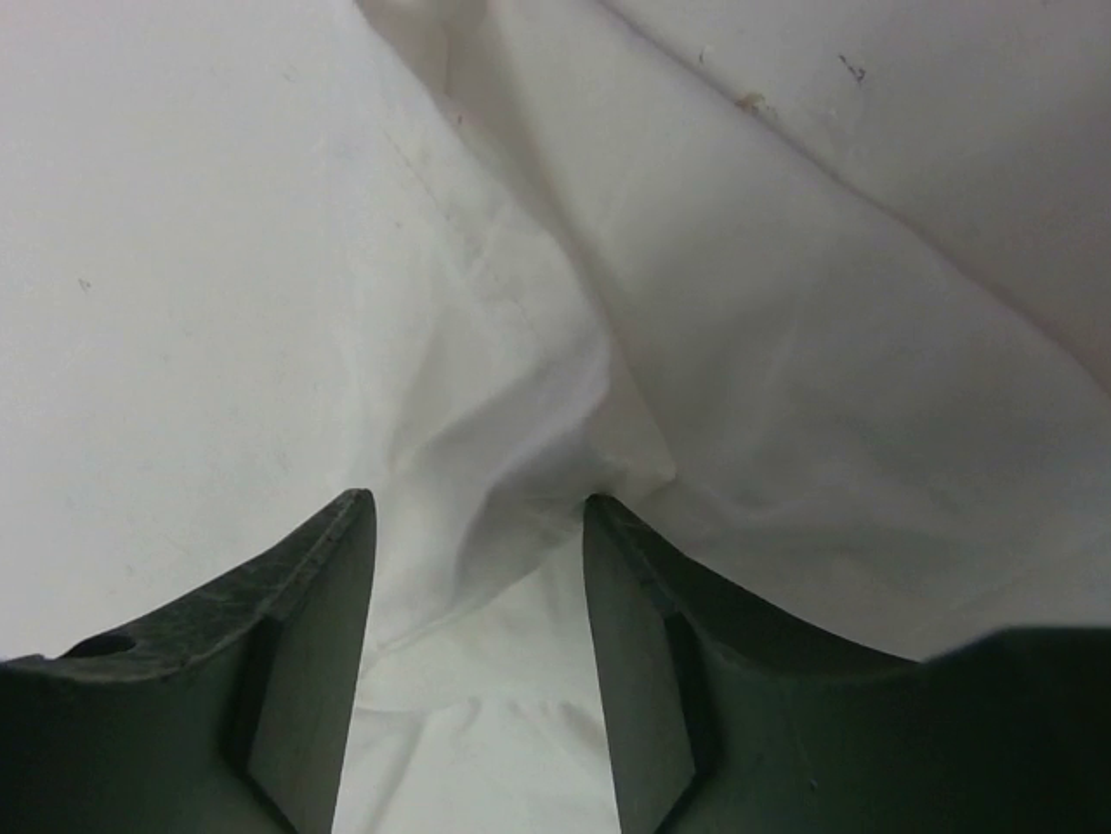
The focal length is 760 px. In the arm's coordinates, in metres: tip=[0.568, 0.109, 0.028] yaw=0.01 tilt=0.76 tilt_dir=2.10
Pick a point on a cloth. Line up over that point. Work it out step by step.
Cloth: at (408, 252)
Where the gripper would land: (495, 495)
Gap right in the image ≈ -0.023 m
Gap up in the image ≈ 0.049 m
Image right, in the arm's axes = (cos(yaw), sin(yaw)) = (cos(0.01), sin(0.01)) = (1.000, 0.010)
Image up, in the arm's axes = (-sin(yaw), cos(yaw)) = (-0.010, 1.000)
Move = gap right * image right + gap up * image up = -0.023 * (1.000, 0.010) + 0.049 * (-0.010, 1.000) = (-0.023, 0.049) m
New position = tip + move = (0.568, 0.109) + (-0.023, 0.049) = (0.545, 0.158) m
Length of the move = sqrt((-0.023)^2 + 0.049^2) = 0.054 m
Lined up before moving (within 0.02 m)? 0.054 >= 0.02, so no
